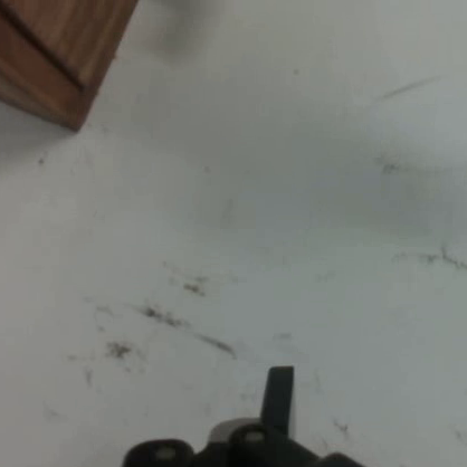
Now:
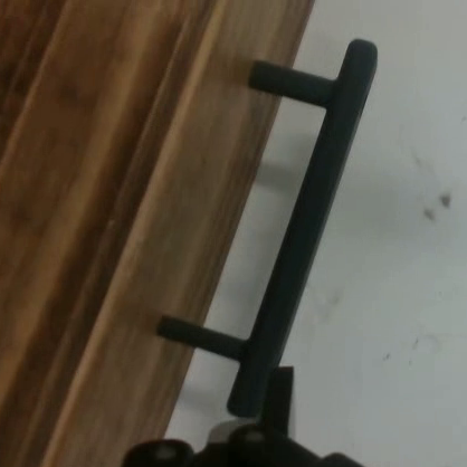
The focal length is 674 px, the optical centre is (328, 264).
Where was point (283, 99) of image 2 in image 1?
out of view
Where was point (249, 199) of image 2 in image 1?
out of view
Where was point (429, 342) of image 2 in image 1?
out of view
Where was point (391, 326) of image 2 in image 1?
out of view
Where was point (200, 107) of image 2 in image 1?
out of view
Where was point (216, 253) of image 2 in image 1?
out of view
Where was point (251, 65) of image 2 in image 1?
out of view
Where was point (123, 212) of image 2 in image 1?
out of view
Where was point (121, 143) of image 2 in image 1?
out of view
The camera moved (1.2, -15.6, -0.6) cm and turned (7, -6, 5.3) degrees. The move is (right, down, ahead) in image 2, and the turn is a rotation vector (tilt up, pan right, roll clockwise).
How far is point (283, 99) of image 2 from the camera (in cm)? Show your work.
Same point in image 1: out of view, so can't triangulate
Depth ≈ 38.7 cm
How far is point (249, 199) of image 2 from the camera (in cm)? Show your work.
Same point in image 1: out of view, so can't triangulate
Depth ≈ 37.7 cm
